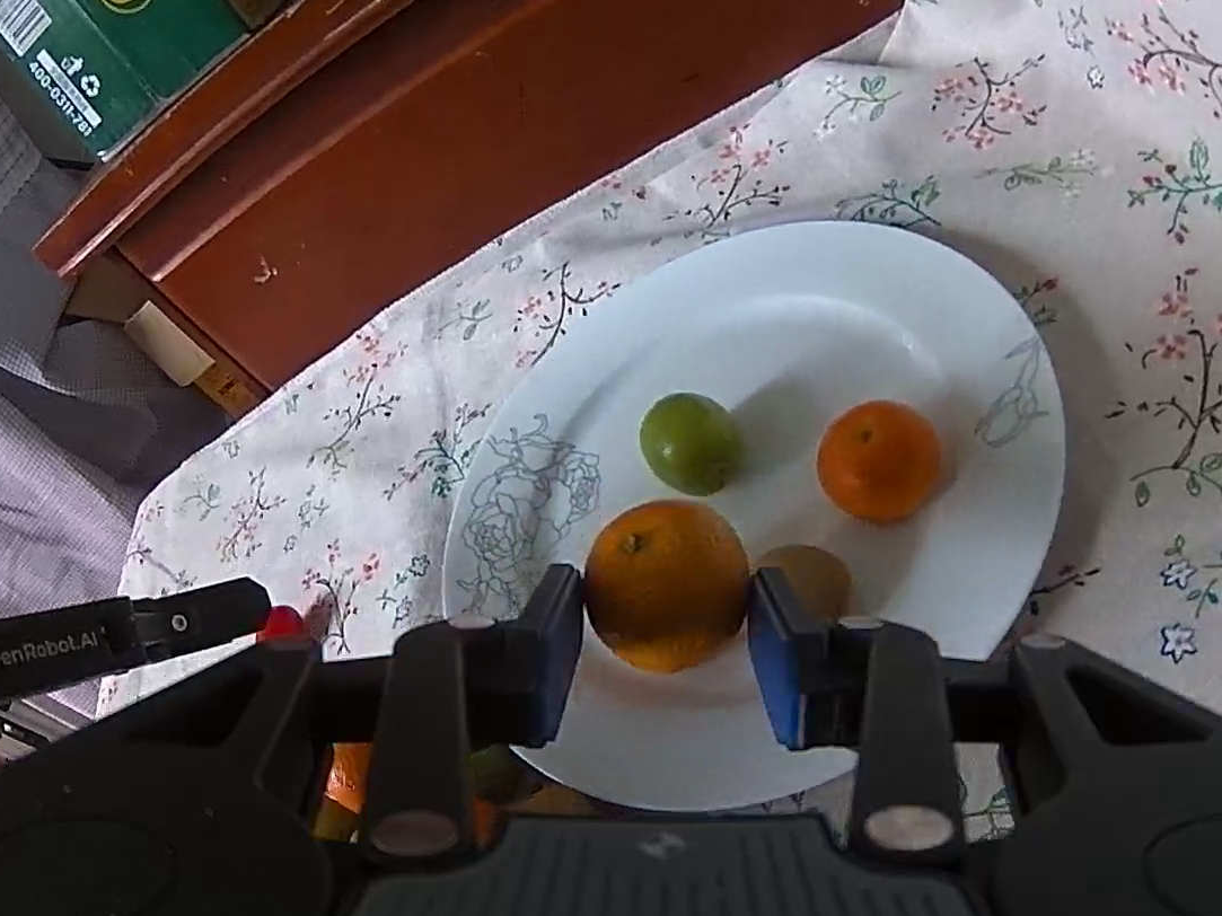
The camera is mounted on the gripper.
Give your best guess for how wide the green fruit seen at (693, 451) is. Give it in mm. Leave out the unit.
32
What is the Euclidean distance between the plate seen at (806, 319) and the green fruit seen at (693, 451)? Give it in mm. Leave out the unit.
69
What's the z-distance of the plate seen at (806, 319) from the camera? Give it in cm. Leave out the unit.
28.3
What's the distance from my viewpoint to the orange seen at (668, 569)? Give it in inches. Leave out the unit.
5.4
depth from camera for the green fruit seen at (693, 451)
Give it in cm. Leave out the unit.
24.5
